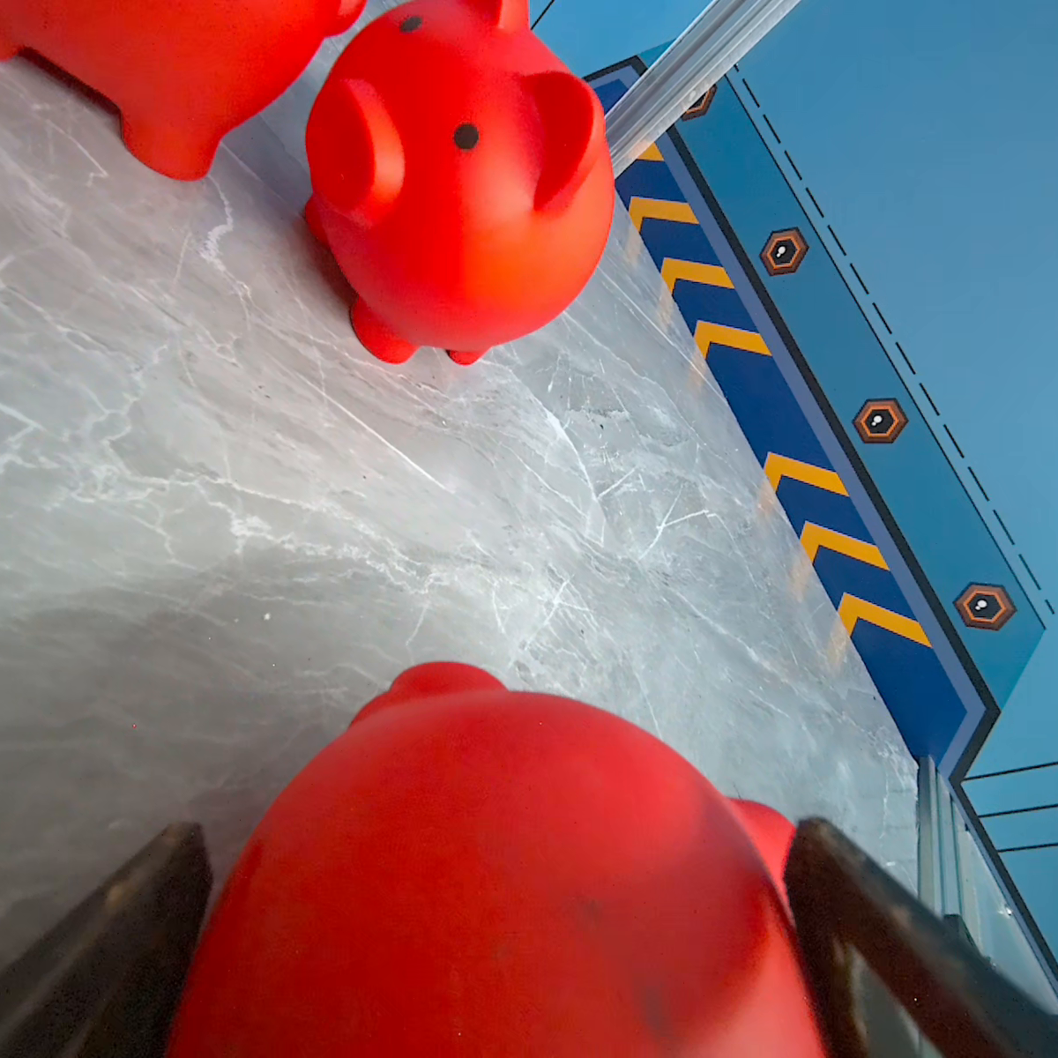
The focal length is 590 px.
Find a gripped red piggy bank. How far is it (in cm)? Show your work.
Pixel: (458, 134)
Edge pixels: (312, 182), (613, 182)
Size in pixels = 613 − 312 = 301 px
Actual size ≈ 9.2 cm
Depth = focal length × actual size / size in pixels = 590 × 9.2 / 301 = 18.0 cm
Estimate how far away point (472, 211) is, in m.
0.173
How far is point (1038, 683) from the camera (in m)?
0.571
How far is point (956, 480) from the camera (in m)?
0.584
